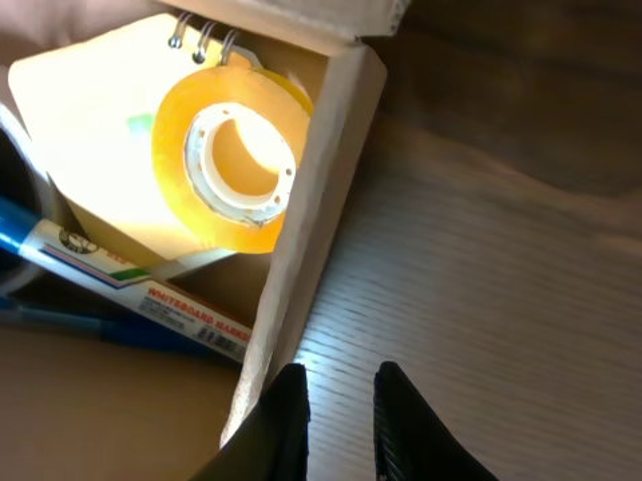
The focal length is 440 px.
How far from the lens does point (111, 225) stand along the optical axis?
6.78 inches

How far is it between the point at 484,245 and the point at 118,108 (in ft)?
0.464

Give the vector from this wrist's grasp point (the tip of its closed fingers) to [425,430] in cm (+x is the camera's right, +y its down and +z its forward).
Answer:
(1.1, -0.6, -3.2)

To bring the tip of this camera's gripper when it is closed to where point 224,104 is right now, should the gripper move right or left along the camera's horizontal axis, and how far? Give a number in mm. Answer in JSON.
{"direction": "left", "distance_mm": 35}

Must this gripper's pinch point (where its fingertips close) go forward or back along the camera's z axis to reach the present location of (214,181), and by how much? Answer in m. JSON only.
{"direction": "forward", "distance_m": 0.057}

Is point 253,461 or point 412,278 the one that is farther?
point 412,278

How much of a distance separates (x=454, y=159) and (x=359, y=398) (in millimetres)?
112

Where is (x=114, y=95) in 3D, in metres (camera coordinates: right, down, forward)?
(-0.072, -0.051, 0.154)

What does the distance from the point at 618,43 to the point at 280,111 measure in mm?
109

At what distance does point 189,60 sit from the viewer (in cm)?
14.6

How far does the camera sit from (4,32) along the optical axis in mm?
164

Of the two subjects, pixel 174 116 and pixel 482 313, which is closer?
pixel 174 116

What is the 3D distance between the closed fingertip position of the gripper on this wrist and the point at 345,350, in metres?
0.093

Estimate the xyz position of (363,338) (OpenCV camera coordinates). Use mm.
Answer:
(18, 42, 183)

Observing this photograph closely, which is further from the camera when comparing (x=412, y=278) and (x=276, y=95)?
(x=412, y=278)

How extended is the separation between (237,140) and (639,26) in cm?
13.3

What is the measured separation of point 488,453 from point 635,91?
0.517 feet

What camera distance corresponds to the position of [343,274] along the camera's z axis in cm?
17.5

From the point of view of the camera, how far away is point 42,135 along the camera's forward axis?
164 mm

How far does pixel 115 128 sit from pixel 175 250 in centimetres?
4.9

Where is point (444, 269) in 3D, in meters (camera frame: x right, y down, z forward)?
(0.048, 0.011, 0.166)

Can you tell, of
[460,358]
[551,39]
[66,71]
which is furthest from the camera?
[460,358]

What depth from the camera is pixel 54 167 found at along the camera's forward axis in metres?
0.167

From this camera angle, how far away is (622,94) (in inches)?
5.34

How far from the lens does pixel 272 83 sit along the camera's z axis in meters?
0.138

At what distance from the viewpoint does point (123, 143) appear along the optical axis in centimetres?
15.8

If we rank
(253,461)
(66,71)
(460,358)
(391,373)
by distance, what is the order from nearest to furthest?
(253,461)
(391,373)
(66,71)
(460,358)
